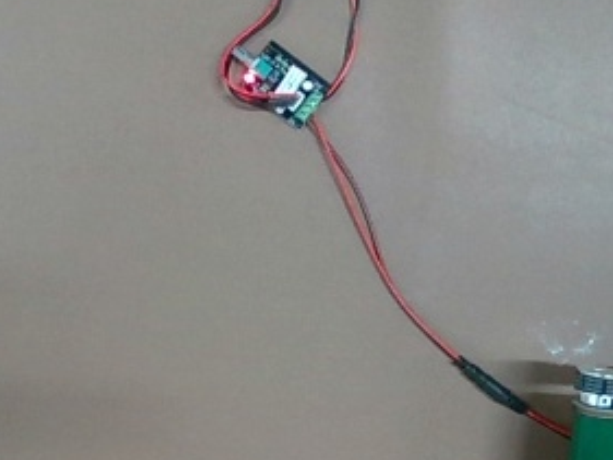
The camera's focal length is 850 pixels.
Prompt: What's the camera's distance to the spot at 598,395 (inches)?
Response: roughly 20.6 inches

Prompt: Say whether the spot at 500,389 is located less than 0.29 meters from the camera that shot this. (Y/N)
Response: N

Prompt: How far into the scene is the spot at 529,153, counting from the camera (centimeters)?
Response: roughly 57.6 centimeters

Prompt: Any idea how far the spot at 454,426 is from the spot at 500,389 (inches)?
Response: roughly 1.6 inches

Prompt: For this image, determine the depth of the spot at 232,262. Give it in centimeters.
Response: roughly 56.4 centimeters

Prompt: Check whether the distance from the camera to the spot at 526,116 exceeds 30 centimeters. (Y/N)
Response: Y

